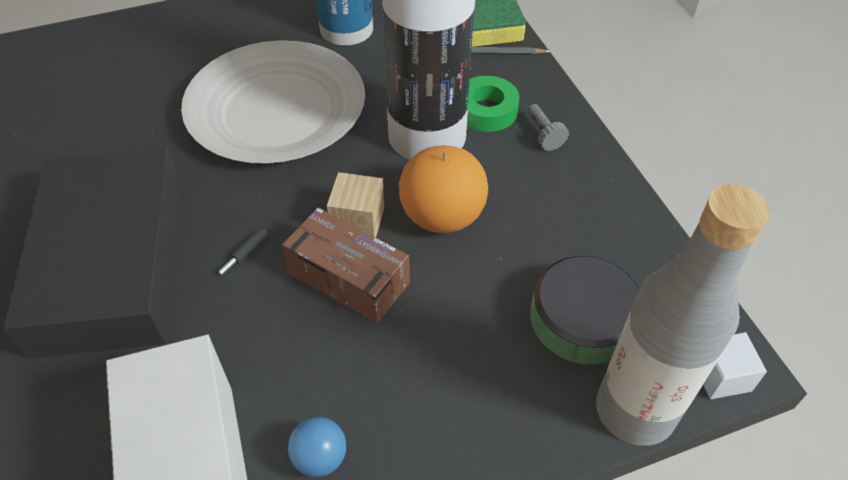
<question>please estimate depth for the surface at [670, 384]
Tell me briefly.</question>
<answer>Roughly 18.7 inches.</answer>
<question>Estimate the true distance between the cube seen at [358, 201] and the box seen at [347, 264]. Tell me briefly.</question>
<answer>2.6 inches or so.</answer>
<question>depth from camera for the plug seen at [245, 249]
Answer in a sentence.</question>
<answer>The plug seen at [245, 249] sits about 25.5 inches away.</answer>
